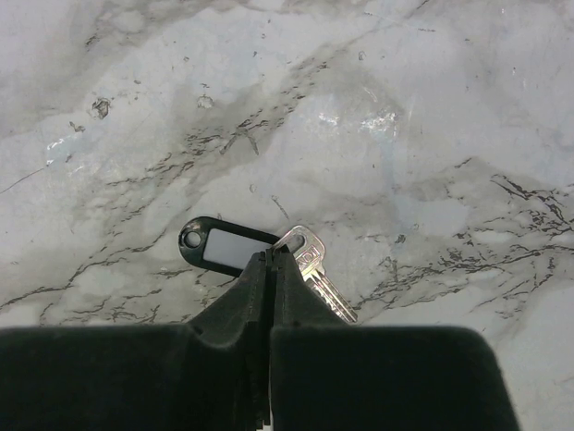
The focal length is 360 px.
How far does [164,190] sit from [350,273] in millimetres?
89

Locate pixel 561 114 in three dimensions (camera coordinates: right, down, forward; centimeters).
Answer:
(12.0, -4.4, 15.5)

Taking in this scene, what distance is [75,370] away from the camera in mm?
31

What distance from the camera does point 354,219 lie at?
0.521ft

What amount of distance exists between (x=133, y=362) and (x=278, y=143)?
0.418ft

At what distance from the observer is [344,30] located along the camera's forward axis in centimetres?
14.4

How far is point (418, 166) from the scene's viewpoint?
15.6cm

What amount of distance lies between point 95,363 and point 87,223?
0.14 meters

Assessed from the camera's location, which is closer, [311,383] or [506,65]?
[311,383]

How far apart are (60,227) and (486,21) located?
19.7 cm

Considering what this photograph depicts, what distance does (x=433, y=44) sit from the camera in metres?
0.15

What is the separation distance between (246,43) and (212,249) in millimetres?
86

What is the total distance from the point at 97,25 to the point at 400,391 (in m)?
0.16

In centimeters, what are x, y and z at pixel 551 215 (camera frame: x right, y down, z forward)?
(12.2, 0.0, 16.4)

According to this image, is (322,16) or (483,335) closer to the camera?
(322,16)

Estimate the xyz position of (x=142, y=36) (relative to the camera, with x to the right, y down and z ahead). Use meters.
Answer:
(-0.056, -0.070, 0.141)

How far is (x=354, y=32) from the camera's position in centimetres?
14.5

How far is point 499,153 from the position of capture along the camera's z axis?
0.16 meters

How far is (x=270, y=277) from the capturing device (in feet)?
0.37

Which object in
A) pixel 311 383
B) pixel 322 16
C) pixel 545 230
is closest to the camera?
pixel 311 383

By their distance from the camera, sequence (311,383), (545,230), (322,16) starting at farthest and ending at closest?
1. (545,230)
2. (322,16)
3. (311,383)

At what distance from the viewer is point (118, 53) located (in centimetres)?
14.1

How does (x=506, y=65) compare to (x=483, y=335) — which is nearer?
(x=506, y=65)
